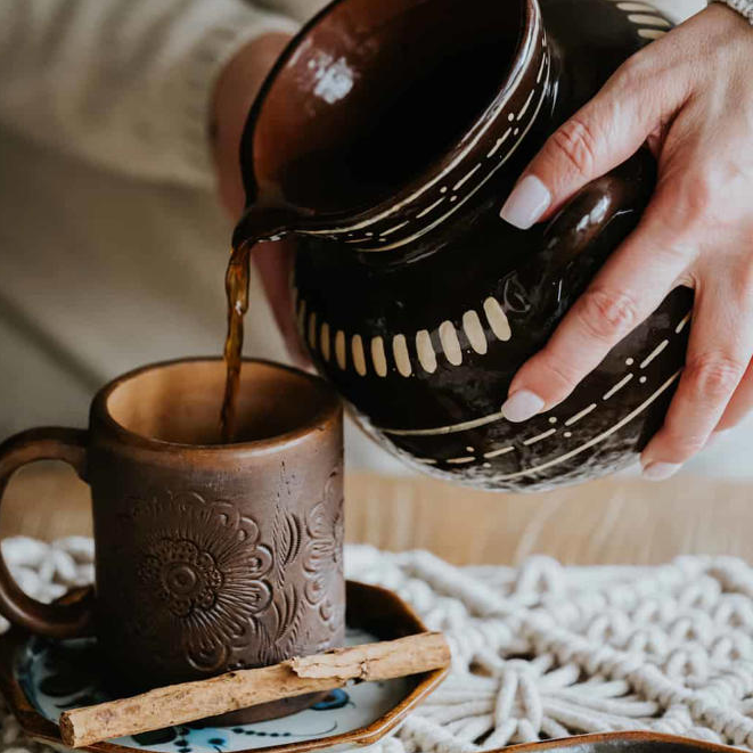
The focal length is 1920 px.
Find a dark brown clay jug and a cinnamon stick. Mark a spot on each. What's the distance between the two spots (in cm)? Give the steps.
Dark brown clay jug: at (432, 224), depth ≈ 61.1 cm
Cinnamon stick: at (252, 688), depth ≈ 63.8 cm
Difference across the image ≈ 16.5 cm
Depth difference = 63.8 - 61.1 = 2.7 cm
Distance = sqrt(difference across the image^2 + depth difference^2) = sqrt(16.5^2 + 2.7^2) = 16.7 cm
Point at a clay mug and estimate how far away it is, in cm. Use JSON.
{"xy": [191, 525], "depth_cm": 63.4}
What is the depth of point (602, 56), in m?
0.634
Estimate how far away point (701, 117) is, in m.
0.616
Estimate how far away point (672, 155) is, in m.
0.618
